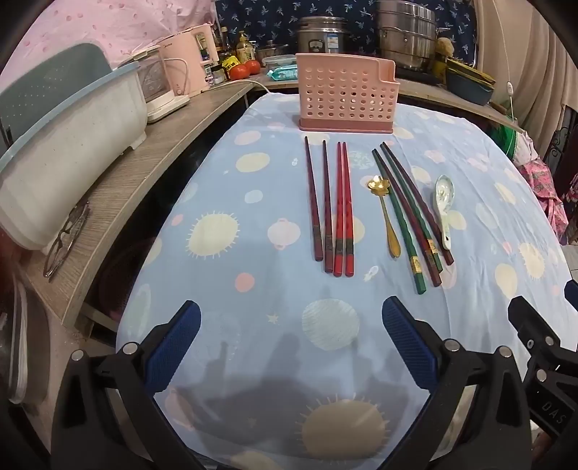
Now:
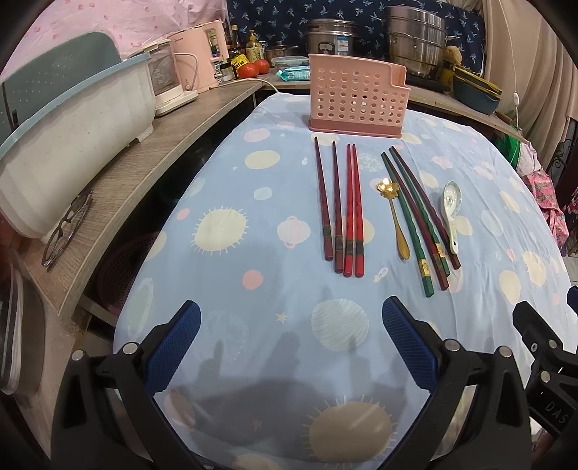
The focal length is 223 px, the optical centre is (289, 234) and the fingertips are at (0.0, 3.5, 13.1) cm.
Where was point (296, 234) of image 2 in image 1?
[286, 235]
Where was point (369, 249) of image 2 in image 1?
[359, 248]
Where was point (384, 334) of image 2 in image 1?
[380, 333]
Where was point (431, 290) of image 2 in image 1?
[423, 287]
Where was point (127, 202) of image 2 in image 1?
[123, 211]
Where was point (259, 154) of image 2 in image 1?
[250, 156]
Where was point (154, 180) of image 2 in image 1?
[148, 187]
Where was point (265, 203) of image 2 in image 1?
[256, 205]
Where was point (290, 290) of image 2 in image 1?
[281, 291]
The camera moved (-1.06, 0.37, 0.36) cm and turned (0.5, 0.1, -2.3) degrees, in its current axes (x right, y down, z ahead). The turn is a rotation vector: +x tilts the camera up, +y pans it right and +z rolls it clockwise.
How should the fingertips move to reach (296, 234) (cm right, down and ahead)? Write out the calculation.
In image 1: (286, 235)
Lens distortion: small
Corrected for the turn = (286, 235) rotated by (-0.5, -0.1, 2.3) degrees = (286, 237)
Disparity in x = 286 - 296 = -10 px
Pixels from centre = 286 - 289 = -3 px
Depth = (focal length * move right - pixels from centre * move ahead) / disparity = (223 * (-1.06) - (-3) * 0.36) / (-10) = (-236.38 - (-1.08)) / (-10) = -235.3 / (-10) = 23.5 cm
Right of the camera = (x - centre x) * depth / focal length = (296 - 289) * 23.5 / 223 = 0.7 cm
Down from the camera = (y - centre y) * depth / focal length = (234 - 234) * 23.5 / 223 = 0.0 cm
Offset = (right, down, depth) - fingertips = (0.7, 0.0, 23.5) - (0.0, 3.5, 13.1) = (0.7, -3.5, 10.4) cm
Between the fingers? no
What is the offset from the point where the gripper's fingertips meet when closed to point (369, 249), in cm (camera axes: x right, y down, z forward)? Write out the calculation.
In image 1: (359, 248)
Lens distortion: too large to triangulate
Estimated depth ≈ 21.5 cm
Right of the camera ≈ 8.0 cm
Down from the camera ≈ 1.5 cm
Offset = (right, down, depth) - fingertips = (8.0, 1.5, 21.5) - (0.0, 3.5, 13.1) = (8.0, -2.0, 8.4) cm
Between the fingers? no
